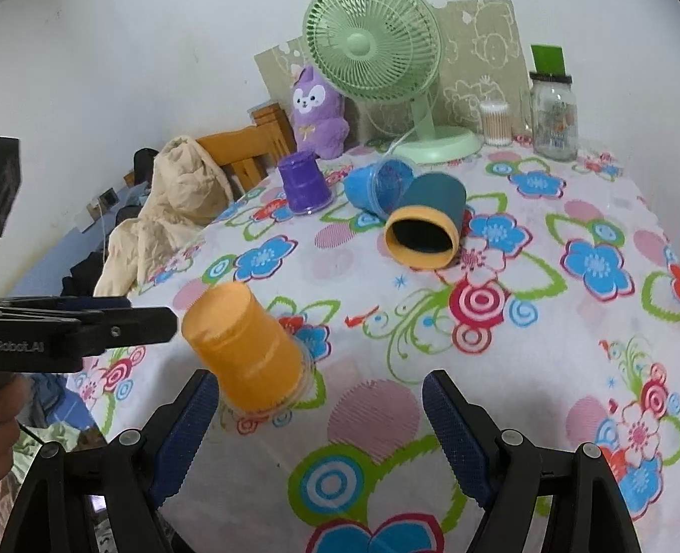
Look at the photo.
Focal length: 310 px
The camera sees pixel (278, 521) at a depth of 13.7 centimeters.
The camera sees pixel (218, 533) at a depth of 13.2 centimeters.
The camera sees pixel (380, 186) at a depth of 32.4 centimeters.
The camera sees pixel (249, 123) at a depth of 75.7 centimeters.
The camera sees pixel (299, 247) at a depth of 36.6 centimeters.
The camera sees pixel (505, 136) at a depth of 45.6 centimeters.
